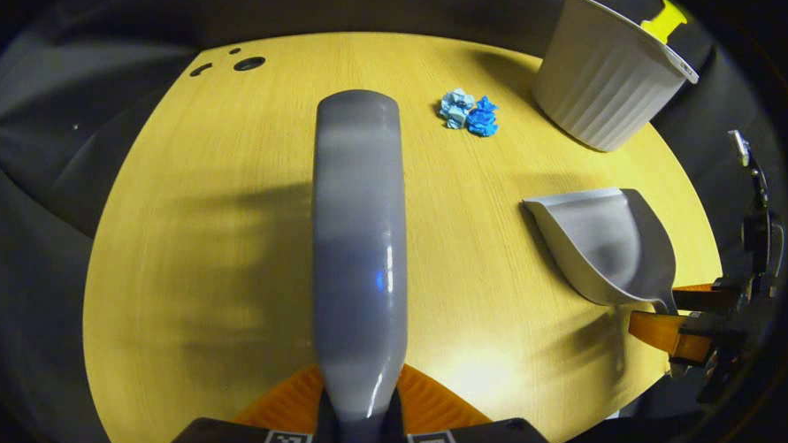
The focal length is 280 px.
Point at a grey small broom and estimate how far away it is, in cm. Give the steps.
Pixel: (360, 219)
Edges: (314, 318), (407, 318)
Span in the image = 407 − 314 = 93 px
Actual span ≈ 3.4 cm
Distance from the camera = focal length × actual span ÷ span in the image = 280 × 3.4 ÷ 93 = 10.2 cm
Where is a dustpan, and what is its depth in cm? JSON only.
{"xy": [604, 247], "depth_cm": 22.6}
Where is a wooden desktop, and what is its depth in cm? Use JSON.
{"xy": [194, 264], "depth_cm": 21.4}
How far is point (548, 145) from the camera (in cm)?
30.0
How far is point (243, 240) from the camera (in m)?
0.226
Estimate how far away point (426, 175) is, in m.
0.266
